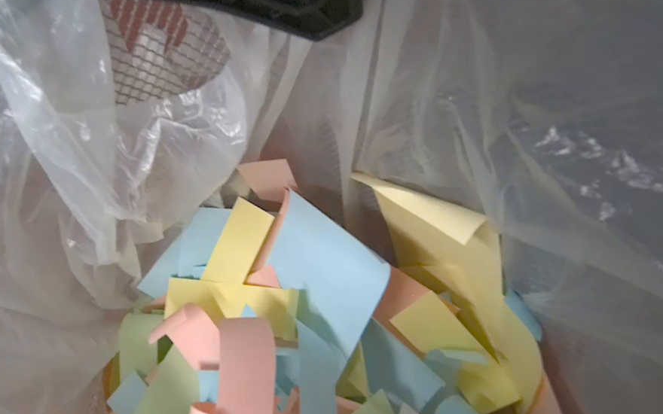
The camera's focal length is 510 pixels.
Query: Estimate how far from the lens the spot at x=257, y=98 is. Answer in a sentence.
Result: The camera is 6 inches from the spot at x=257, y=98.
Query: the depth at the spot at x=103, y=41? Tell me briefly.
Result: Depth: 5 inches.
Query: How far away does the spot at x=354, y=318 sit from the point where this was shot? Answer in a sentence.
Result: I'd say 8 inches.
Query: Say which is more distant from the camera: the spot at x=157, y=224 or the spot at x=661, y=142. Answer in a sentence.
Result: That would be the spot at x=157, y=224.
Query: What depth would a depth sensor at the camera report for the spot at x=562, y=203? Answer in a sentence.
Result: The depth is 6 inches.
